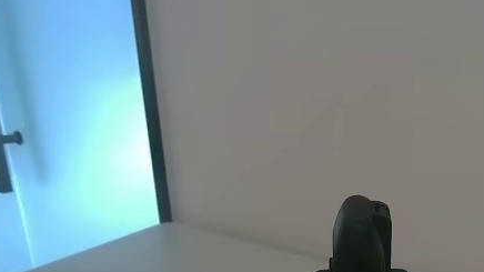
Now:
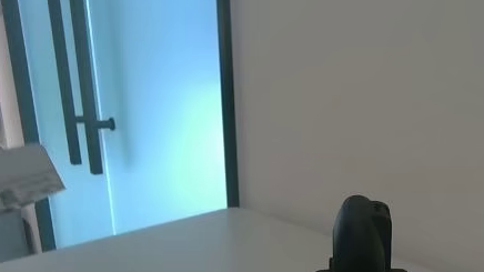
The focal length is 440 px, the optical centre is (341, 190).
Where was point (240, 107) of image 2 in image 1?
[166, 126]
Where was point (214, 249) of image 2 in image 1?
[154, 270]
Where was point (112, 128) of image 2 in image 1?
[19, 142]
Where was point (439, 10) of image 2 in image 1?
[351, 45]
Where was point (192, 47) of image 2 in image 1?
[107, 61]
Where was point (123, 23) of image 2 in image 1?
[24, 32]
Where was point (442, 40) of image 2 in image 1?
[356, 72]
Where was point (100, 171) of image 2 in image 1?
[9, 189]
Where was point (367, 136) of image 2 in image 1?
[294, 155]
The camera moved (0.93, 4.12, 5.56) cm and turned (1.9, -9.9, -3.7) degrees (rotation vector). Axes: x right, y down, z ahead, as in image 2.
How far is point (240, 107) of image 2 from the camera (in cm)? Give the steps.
Match in image 1: (166, 126)
Lens distortion: small
Without the rotation = (166, 126) rotated by (-1.9, 9.9, 3.7) degrees = (253, 136)
Shift in y = 136 − 107 = 29 px
Pixels from centre = 136 − 190 = -54 px
Depth = (focal length × move down − pixels from centre × move ahead) ÷ shift = (440 × 4.12 − (-54) × 5.56) ÷ 29 = (1812.8 − (-300.24)) ÷ 29 = 2113.04 ÷ 29 = 72.9 cm
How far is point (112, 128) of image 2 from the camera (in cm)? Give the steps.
Match in image 1: (19, 142)
Lens distortion: small
Without the rotation = (19, 142) rotated by (-1.9, 9.9, 3.7) degrees = (127, 145)
Shift in y = 145 − 128 = 17 px
Pixels from centre = 145 − 190 = -45 px
Depth = (focal length × move down − pixels from centre × move ahead) ÷ shift = (440 × 4.12 − (-45) × 5.56) ÷ 17 = (1812.8 − (-250.2)) ÷ 17 = 2063 ÷ 17 = 121.4 cm
